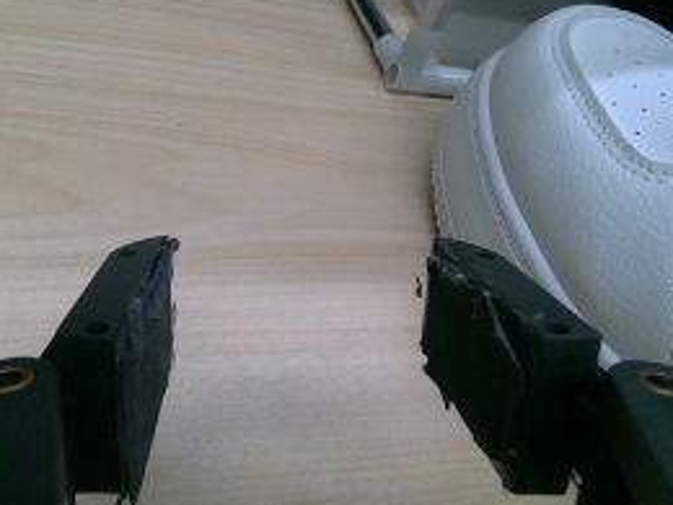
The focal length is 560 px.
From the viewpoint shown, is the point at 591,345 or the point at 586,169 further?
the point at 586,169

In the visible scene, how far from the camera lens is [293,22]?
24.8cm

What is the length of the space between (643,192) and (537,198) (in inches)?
0.91

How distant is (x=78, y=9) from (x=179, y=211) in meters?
0.111

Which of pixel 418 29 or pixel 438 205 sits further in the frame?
pixel 418 29

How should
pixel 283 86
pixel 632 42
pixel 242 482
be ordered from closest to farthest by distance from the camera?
1. pixel 242 482
2. pixel 632 42
3. pixel 283 86

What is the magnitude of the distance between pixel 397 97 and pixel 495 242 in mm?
97

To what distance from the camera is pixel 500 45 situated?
0.929 feet

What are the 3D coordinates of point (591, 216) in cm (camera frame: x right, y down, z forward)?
(5.8, -0.8, 14.0)

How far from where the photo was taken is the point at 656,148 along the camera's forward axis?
14.1 centimetres

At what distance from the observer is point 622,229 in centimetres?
13.5

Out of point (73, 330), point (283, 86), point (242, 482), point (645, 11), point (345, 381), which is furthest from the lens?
point (645, 11)

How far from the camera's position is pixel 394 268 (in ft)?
0.558

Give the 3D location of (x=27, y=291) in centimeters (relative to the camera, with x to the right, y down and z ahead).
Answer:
(-7.4, 0.9, 12.5)

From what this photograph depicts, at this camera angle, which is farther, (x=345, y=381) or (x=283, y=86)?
(x=283, y=86)

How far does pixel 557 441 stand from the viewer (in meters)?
0.080

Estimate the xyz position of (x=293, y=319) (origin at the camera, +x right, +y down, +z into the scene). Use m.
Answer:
(-0.011, 0.017, 0.146)

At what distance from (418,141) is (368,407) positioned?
11.4 cm

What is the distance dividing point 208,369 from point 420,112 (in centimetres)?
14.6

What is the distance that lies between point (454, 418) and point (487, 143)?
7.8 cm

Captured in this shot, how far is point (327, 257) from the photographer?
164mm

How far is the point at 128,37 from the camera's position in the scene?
7.99 inches

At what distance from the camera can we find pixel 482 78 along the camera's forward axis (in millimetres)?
188
